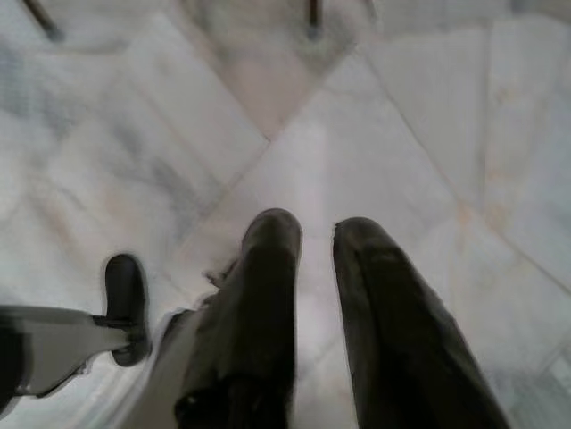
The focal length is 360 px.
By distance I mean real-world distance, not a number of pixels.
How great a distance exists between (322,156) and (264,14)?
279 mm

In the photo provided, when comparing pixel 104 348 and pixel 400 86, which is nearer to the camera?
pixel 104 348

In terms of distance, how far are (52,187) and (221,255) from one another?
0.327 metres

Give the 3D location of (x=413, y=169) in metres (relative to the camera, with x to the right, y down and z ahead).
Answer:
(0.242, -0.078, 0.671)

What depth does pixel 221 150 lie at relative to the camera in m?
0.655

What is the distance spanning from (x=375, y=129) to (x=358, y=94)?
7.1cm

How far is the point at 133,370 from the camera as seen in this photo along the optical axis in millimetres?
659

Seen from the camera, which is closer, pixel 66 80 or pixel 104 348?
pixel 104 348

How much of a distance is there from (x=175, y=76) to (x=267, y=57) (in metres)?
0.170

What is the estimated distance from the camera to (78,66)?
0.643 meters

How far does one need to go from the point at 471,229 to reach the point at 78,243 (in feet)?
2.382

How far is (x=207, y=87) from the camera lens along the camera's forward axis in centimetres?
65.2

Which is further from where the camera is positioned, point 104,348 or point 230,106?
point 230,106

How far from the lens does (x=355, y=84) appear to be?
2.174 ft

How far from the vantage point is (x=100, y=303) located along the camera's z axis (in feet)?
2.147

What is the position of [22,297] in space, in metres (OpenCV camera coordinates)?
(-0.469, 0.154, 0.648)

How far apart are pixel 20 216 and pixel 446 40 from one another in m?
0.849

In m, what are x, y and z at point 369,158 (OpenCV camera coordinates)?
(0.159, -0.097, 0.667)

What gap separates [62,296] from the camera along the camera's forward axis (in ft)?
2.132

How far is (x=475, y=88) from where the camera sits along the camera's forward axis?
67.7cm

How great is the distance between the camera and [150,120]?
64.8 centimetres
